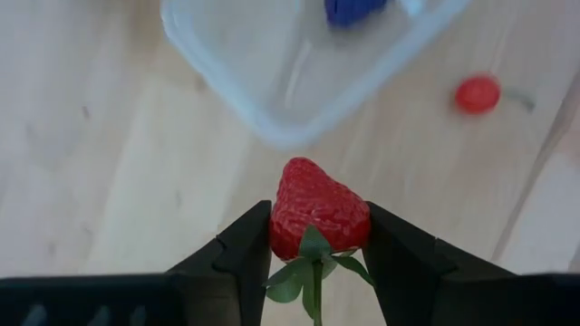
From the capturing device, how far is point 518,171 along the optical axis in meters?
0.198

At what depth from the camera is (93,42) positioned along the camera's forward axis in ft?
0.748

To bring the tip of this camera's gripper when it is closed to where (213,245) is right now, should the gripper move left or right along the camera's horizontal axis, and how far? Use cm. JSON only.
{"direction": "left", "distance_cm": 2.9}

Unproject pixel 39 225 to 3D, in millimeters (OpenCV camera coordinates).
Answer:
(-210, 49, 240)

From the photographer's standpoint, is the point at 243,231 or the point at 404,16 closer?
the point at 243,231

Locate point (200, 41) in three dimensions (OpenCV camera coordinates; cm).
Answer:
(-6.9, -9.4, 21.9)

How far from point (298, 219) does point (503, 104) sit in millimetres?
188

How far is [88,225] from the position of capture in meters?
0.235

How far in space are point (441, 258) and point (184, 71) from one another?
8.46 inches

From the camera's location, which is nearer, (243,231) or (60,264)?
(243,231)

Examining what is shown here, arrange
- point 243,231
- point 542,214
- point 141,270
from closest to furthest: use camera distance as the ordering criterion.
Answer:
point 243,231, point 542,214, point 141,270

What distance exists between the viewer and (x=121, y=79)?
0.227m

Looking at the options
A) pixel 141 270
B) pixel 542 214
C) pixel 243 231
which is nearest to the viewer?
pixel 243 231

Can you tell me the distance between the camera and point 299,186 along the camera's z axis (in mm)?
99

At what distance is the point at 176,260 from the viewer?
0.749ft

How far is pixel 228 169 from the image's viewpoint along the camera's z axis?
8.68 inches

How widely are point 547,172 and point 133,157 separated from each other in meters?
0.299

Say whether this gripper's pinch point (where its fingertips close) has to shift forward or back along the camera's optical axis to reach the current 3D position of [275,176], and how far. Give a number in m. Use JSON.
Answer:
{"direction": "forward", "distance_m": 0.107}

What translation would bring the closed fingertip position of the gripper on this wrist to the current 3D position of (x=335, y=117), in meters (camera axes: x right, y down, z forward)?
(0.014, -0.045, 0.051)

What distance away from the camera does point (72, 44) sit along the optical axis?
0.755 feet

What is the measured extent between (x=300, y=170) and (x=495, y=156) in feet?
0.541

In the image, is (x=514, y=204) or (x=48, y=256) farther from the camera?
(x=48, y=256)

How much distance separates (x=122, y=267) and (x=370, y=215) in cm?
22.4

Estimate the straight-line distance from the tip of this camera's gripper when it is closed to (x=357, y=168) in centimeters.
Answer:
10.8

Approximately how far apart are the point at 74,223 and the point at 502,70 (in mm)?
341

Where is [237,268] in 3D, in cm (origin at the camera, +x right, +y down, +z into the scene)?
(-1.1, 2.1, 6.0)

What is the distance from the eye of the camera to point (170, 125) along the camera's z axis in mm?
224
